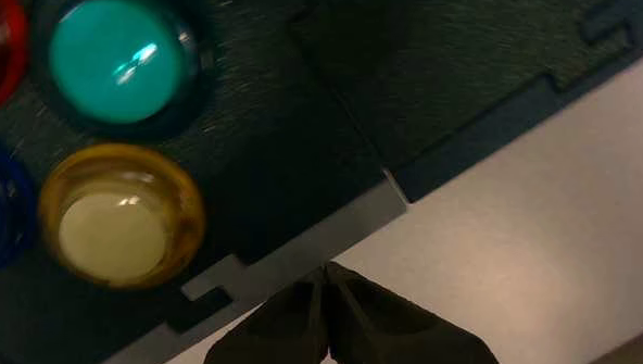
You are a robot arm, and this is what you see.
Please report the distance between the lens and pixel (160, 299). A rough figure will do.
The depth is 11 centimetres.
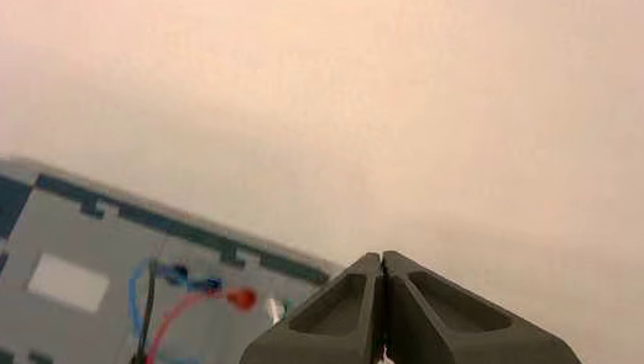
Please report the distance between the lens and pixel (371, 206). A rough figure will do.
The depth is 42 centimetres.
